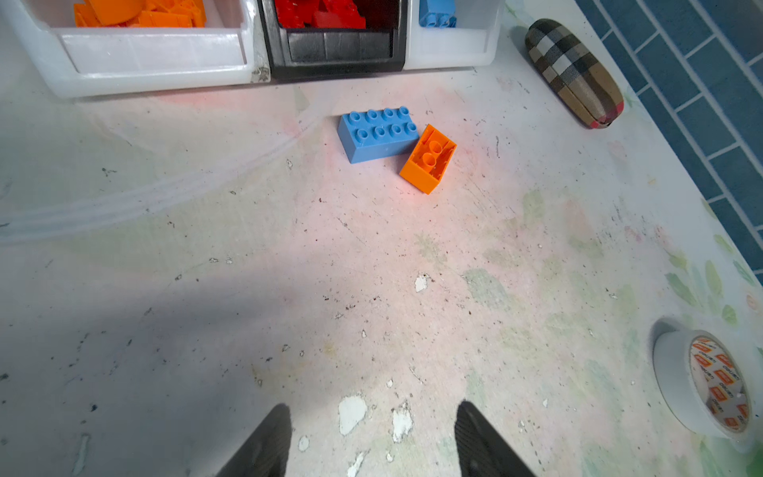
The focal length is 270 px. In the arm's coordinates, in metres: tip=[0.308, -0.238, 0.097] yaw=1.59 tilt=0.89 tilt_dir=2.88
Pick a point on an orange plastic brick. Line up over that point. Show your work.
Orange plastic brick: pixel (425, 167)
Going straight down, the gripper lands at: (329, 389)
Offset right in the image ≈ 0.068 m
Offset up in the image ≈ 0.160 m
Image right, in the arm's axes = (cos(yaw), sin(yaw)) = (cos(1.59), sin(1.59)) = (-0.019, 1.000)
Image up, in the arm's axes = (-sin(yaw), cos(yaw)) = (-1.000, -0.019)
Move = offset right · image right + offset up · image up = 0.068 · (-0.019, 1.000) + 0.160 · (-1.000, -0.019) = (-0.161, 0.065) m
New position = tip + move = (0.308, -0.238) + (-0.161, 0.065) = (0.147, -0.173) m
Length of the move = √((-0.161)² + 0.065²) = 0.174 m
Already lined up (within 0.02 m)? 0.174 ≥ 0.02, so no
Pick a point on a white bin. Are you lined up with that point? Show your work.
White bin: pixel (88, 62)
Going straight down, the gripper lands at: (329, 389)
Offset right in the image ≈ -0.150 m
Offset up in the image ≈ 0.160 m
Image right, in the arm's axes = (cos(yaw), sin(yaw)) = (cos(1.59), sin(1.59)) = (-0.019, 1.000)
Image up, in the arm's axes = (-sin(yaw), cos(yaw)) = (-1.000, -0.019)
Move = offset right · image right + offset up · image up = -0.150 · (-0.019, 1.000) + 0.160 · (-1.000, -0.019) = (-0.157, -0.153) m
New position = tip + move = (0.308, -0.238) + (-0.157, -0.153) = (0.151, -0.391) m
Length of the move = √((-0.157)² + (-0.153)²) = 0.219 m
Lined up (within 0.02 m)? 0.219 ≥ 0.02, so no
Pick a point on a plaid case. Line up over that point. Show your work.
Plaid case: pixel (570, 68)
Going straight down, the gripper lands at: (329, 389)
Offset right in the image ≈ 0.284 m
Offset up in the image ≈ 0.347 m
Image right, in the arm's axes = (cos(yaw), sin(yaw)) = (cos(1.59), sin(1.59)) = (-0.019, 1.000)
Image up, in the arm's axes = (-sin(yaw), cos(yaw)) = (-1.000, -0.019)
Move = offset right · image right + offset up · image up = 0.284 · (-0.019, 1.000) + 0.347 · (-1.000, -0.019) = (-0.352, 0.277) m
New position = tip + move = (0.308, -0.238) + (-0.352, 0.277) = (-0.044, 0.039) m
Length of the move = √((-0.352)² + 0.277²) = 0.448 m
Already lined up (within 0.02 m)? 0.448 ≥ 0.02, so no
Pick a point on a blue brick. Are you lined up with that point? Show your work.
Blue brick: pixel (377, 134)
Going straight down, the gripper lands at: (329, 389)
Offset right in the image ≈ 0.023 m
Offset up in the image ≈ 0.175 m
Image right, in the arm's axes = (cos(yaw), sin(yaw)) = (cos(1.59), sin(1.59)) = (-0.019, 1.000)
Image up, in the arm's axes = (-sin(yaw), cos(yaw)) = (-1.000, -0.019)
Move = offset right · image right + offset up · image up = 0.023 · (-0.019, 1.000) + 0.175 · (-1.000, -0.019) = (-0.175, 0.020) m
New position = tip + move = (0.308, -0.238) + (-0.175, 0.020) = (0.133, -0.218) m
Length of the move = √((-0.175)² + 0.020²) = 0.176 m
Lined up (within 0.02 m)? 0.176 ≥ 0.02, so no
